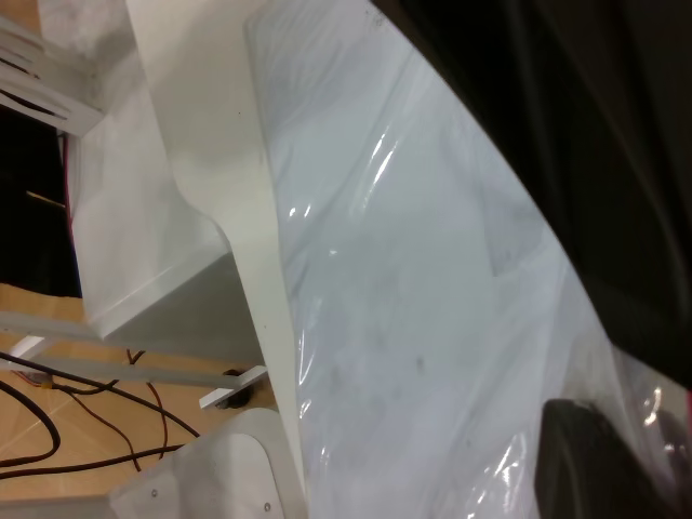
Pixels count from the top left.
The surface at <184, 160> sits 0.377 m from the camera.
The surface at <132, 155> sits 0.925 m from the camera.
Depth comparison of the surface at <168, 253> and the surface at <647, 475>: the farther is the surface at <168, 253>.
Relative to the surface at <377, 29>, the surface at <214, 300> is further back by 0.559 m.
The depth of the surface at <108, 110> is 0.986 m.
